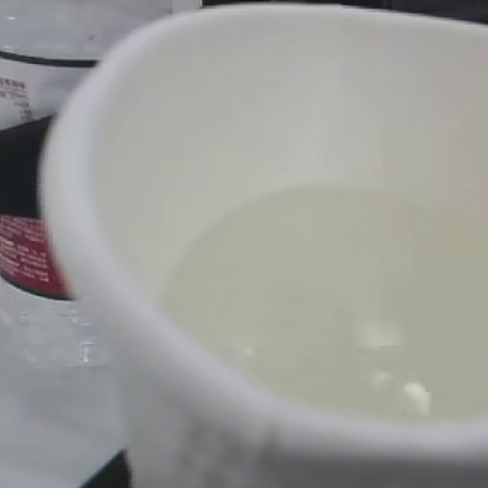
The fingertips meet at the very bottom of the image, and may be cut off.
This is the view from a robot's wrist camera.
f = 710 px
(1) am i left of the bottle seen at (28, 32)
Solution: no
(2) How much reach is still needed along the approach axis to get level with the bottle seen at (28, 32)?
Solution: I'd say 10.0 centimeters.
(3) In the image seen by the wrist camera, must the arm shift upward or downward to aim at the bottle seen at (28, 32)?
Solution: Move the hand up.
